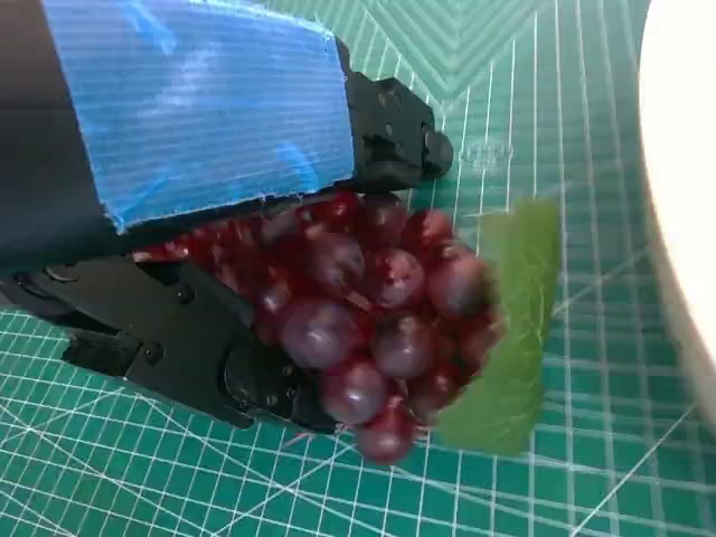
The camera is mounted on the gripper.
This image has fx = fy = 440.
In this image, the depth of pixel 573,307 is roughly 135 mm.
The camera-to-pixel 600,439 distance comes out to 113 mm.
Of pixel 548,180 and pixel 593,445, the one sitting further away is pixel 548,180.
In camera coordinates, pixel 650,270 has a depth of 135 mm.
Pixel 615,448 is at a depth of 111 mm.
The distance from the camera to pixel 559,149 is 167 mm.
